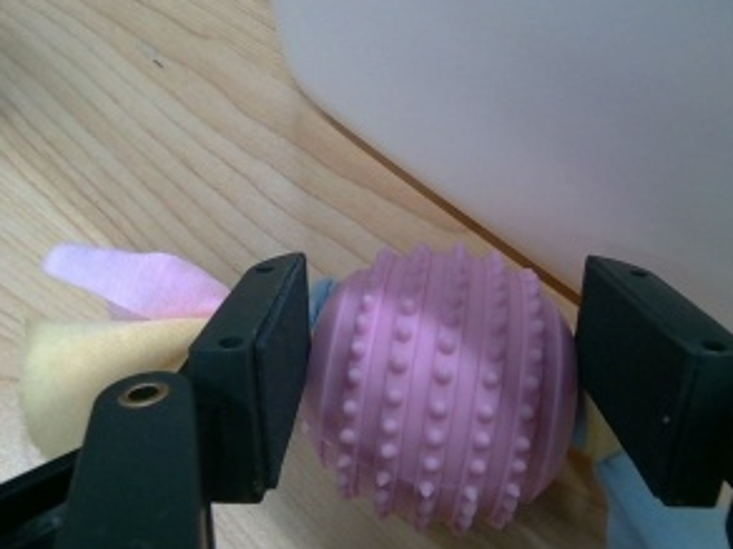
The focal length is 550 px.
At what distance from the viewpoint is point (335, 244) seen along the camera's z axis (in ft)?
0.544

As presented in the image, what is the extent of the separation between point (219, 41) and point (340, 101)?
0.258 feet

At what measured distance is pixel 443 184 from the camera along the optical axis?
15.2 cm

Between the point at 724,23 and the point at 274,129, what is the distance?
0.471 feet

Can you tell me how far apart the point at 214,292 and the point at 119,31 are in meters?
0.147

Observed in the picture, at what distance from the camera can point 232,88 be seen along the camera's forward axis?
19.9 centimetres

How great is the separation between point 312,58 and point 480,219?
66 mm

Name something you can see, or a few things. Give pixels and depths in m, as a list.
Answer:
- pink studded ball (438, 384): 0.089 m

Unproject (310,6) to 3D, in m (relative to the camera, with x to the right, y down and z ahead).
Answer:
(-0.014, -0.068, 0.140)

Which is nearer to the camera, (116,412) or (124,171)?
(116,412)

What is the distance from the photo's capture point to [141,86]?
0.201m

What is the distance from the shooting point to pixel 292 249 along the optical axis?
0.165m

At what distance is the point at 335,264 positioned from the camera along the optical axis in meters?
0.162

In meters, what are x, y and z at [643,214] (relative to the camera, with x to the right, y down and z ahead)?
(0.055, -0.012, 0.105)

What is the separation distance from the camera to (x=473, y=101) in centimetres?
11.9

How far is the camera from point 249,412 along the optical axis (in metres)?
0.072

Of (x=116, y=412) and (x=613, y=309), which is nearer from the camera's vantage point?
(x=116, y=412)

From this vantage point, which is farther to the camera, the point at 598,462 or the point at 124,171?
the point at 124,171
